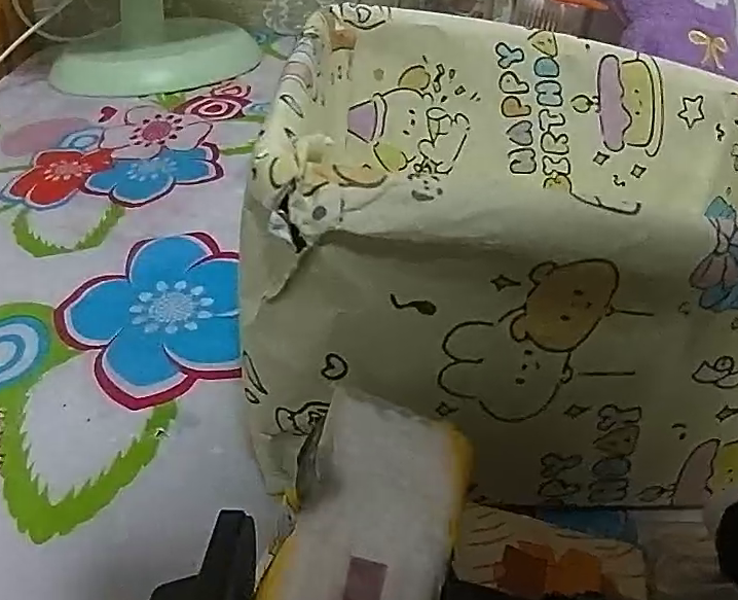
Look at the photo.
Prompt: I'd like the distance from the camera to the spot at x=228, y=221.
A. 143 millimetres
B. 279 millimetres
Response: B

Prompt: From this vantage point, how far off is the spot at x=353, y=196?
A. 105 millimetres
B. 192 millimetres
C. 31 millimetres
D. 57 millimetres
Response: A

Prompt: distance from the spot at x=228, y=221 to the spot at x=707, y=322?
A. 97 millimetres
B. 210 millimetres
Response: B

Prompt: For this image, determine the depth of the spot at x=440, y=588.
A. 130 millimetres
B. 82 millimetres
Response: B

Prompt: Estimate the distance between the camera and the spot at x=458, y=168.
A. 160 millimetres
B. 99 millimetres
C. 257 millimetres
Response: C

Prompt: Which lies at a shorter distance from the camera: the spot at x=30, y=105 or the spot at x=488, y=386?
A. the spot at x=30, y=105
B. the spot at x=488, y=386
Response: B

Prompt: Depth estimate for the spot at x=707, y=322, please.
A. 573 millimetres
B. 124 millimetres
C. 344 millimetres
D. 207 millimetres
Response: B

